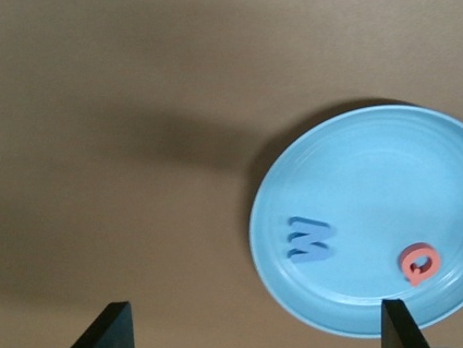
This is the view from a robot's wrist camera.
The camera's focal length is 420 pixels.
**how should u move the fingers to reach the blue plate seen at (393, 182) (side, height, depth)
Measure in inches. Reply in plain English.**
To get to the blue plate seen at (393, 182): 3.7 inches right, 0.7 inches up and 6.3 inches forward.

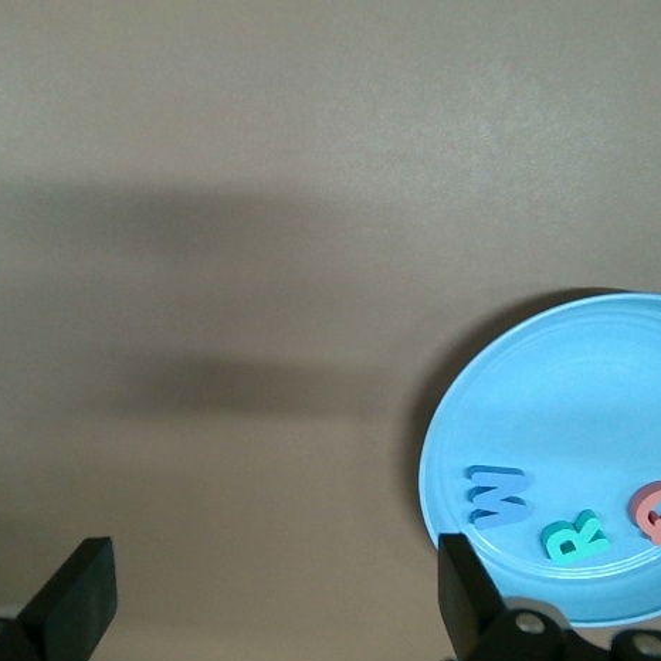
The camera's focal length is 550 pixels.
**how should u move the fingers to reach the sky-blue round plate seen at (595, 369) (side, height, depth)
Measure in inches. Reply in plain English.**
To get to the sky-blue round plate seen at (595, 369): 6.4 inches right, 1.2 inches up and 5.2 inches forward.

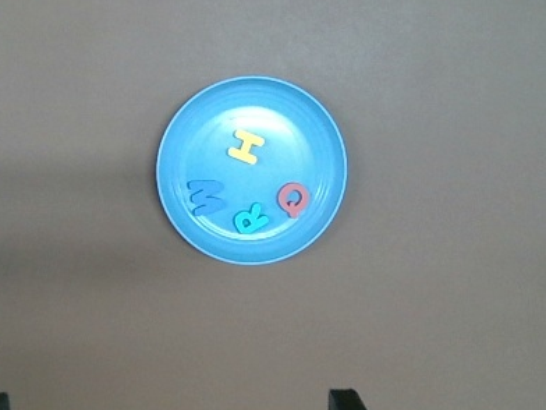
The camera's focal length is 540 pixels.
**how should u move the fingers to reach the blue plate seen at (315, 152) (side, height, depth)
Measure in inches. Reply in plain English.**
To get to the blue plate seen at (315, 152): 5.1 inches right, 2.5 inches up and 16.4 inches forward.

